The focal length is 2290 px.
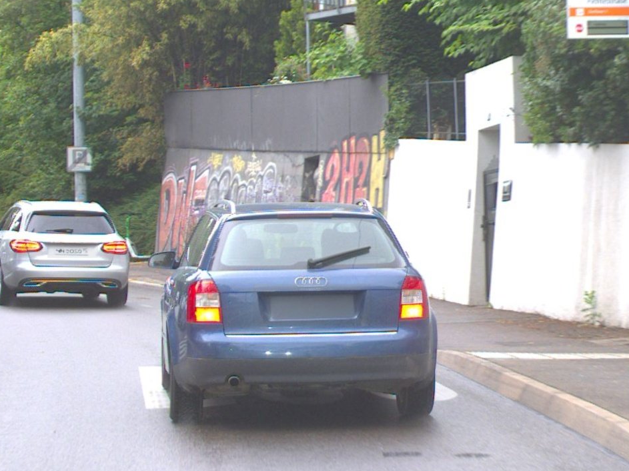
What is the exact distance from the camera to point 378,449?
1344 cm

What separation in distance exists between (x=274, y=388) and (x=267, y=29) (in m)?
36.7

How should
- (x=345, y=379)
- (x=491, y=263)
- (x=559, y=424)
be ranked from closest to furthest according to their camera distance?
(x=345, y=379) < (x=559, y=424) < (x=491, y=263)

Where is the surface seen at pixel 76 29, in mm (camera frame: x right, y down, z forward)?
(-5859, -5046, 56586)

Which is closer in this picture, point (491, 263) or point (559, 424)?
point (559, 424)

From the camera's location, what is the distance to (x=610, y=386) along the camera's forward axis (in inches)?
622

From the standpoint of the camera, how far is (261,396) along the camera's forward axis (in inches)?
549

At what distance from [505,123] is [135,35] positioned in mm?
21605

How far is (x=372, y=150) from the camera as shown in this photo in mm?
36510

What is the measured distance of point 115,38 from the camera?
50.8 meters

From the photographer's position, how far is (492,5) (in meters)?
30.0

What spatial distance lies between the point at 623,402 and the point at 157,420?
3.12 meters

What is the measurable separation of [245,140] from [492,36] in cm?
1591

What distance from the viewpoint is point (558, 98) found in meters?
23.9

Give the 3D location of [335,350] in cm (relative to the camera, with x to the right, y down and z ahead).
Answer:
(13, 68, 1372)

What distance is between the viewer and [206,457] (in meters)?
13.0

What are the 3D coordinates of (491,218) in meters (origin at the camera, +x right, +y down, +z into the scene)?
(2.28, -0.22, 29.50)

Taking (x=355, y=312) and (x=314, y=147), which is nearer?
(x=355, y=312)

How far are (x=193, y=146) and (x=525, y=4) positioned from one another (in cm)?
2339

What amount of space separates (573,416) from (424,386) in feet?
3.99

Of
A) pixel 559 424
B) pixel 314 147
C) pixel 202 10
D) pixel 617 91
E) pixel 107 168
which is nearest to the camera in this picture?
pixel 559 424

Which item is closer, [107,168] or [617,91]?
[617,91]

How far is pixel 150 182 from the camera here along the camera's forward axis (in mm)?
55067
